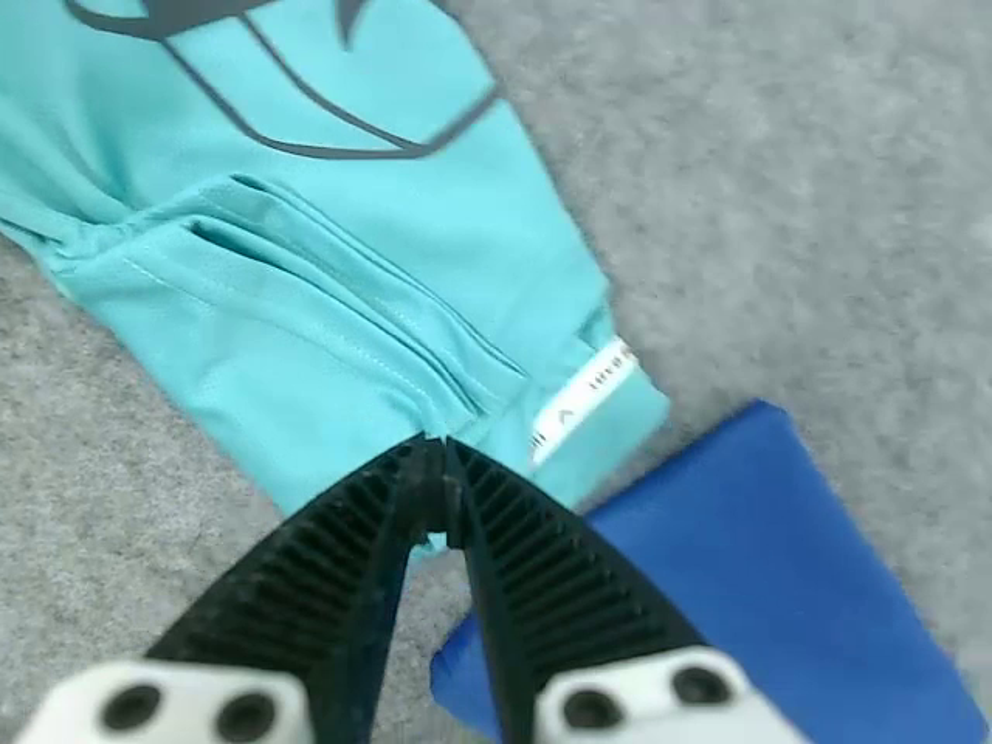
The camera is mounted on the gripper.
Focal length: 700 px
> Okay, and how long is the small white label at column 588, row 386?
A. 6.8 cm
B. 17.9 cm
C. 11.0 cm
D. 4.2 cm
D
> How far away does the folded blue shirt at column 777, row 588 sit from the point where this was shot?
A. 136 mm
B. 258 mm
B
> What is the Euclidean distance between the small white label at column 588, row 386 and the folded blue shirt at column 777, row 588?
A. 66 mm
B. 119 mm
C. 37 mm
B
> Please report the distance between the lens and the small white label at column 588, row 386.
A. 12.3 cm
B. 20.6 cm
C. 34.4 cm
B
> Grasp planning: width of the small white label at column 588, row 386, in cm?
1.1 cm.
